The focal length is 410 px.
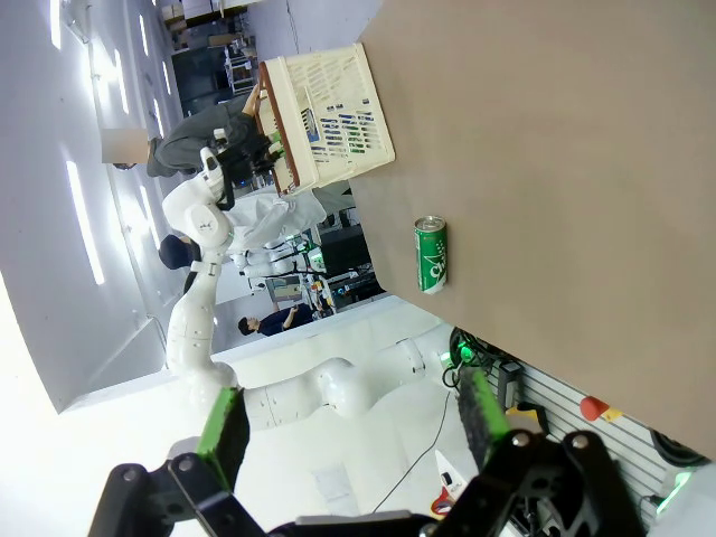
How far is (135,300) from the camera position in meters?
3.551

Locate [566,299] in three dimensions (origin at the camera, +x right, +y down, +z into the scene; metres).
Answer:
(0.241, 0.026, 0.423)

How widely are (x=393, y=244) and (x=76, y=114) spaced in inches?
148.42

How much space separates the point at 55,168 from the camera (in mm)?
2525

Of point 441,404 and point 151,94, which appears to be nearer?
point 441,404

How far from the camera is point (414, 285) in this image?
0.909 m

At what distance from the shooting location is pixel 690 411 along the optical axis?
264mm

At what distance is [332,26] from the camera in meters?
2.763

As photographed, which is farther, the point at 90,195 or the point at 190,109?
the point at 190,109

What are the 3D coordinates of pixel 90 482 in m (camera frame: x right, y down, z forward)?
(-1.070, 0.821, 1.191)

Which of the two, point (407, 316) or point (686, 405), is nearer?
point (686, 405)

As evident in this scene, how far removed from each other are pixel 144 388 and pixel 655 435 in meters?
1.435

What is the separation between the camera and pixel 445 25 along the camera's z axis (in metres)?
0.449

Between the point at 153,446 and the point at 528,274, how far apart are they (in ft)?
4.492

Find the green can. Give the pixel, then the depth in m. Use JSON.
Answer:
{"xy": [431, 253], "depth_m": 0.667}

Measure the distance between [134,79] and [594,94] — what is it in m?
6.084

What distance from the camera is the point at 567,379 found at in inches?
17.87

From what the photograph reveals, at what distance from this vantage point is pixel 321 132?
0.714 metres
